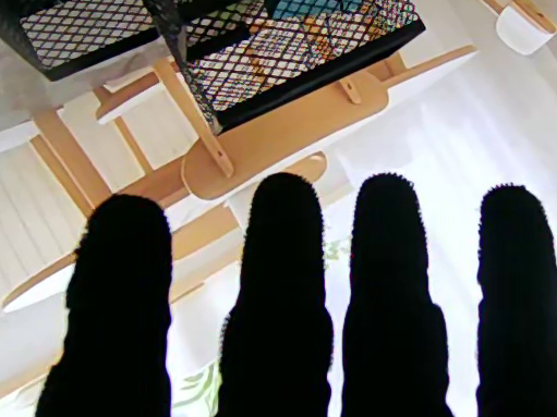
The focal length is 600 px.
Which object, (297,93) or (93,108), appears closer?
(297,93)

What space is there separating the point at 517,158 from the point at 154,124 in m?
0.30

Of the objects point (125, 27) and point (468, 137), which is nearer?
point (125, 27)

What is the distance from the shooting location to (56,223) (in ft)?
1.65

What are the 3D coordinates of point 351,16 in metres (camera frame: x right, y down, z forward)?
(0.031, -0.083, 0.251)

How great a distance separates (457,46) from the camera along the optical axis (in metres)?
0.50

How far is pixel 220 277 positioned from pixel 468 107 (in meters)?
0.24

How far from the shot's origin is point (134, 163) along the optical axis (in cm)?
50.5

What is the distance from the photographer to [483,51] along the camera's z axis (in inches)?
19.53

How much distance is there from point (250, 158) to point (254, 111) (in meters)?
0.24

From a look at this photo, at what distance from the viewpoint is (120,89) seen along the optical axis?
0.51 m

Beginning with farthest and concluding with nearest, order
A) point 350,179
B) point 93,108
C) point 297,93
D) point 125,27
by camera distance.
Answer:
point 93,108 → point 350,179 → point 125,27 → point 297,93

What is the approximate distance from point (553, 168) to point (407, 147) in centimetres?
12.9

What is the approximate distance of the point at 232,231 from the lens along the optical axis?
481mm

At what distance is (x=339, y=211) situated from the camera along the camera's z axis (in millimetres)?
471

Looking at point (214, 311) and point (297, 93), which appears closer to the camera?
point (297, 93)

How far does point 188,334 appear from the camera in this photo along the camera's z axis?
1.568ft

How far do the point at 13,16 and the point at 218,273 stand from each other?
28.5 cm

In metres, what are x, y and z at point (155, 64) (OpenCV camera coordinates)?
(-0.097, -0.119, 0.508)

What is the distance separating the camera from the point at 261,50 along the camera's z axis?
9.75 inches

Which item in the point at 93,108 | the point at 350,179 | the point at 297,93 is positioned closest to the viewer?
the point at 297,93

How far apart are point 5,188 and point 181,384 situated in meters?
0.20

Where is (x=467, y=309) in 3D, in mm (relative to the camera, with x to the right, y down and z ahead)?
(147, 80, 456)
